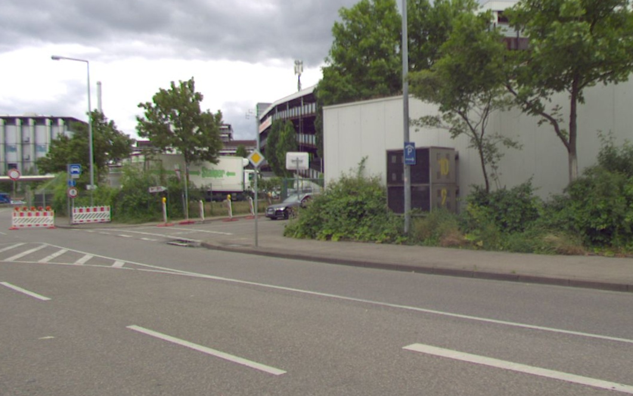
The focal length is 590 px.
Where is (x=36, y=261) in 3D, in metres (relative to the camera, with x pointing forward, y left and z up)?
(15.67, 6.89, -1.52)

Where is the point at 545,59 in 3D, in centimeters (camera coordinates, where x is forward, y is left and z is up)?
(1232, -492, 289)

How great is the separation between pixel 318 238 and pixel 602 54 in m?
10.5

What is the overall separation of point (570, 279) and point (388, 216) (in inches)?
356

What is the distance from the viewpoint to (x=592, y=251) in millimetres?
12429

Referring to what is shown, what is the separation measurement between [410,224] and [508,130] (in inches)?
161

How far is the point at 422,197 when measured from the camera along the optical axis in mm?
18669

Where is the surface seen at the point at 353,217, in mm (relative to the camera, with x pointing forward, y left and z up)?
(18958, -1189, -614)

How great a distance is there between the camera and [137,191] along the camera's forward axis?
38.0m

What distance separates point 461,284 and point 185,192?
30419 millimetres

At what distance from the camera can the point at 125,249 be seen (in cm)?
1923

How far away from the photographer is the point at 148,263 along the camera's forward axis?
1459 centimetres

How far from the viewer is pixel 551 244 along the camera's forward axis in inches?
515

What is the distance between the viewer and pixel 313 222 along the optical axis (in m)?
20.0

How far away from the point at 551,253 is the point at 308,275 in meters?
5.39

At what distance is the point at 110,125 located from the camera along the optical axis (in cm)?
4977

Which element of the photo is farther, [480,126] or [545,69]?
[480,126]

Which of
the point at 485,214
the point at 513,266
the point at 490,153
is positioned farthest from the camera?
the point at 490,153

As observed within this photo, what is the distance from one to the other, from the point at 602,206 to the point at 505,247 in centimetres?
251

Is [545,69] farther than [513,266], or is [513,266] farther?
[545,69]

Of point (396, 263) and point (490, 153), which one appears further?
point (490, 153)

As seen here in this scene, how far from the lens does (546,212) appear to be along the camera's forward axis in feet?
47.7

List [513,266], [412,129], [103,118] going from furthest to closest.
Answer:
[103,118], [412,129], [513,266]
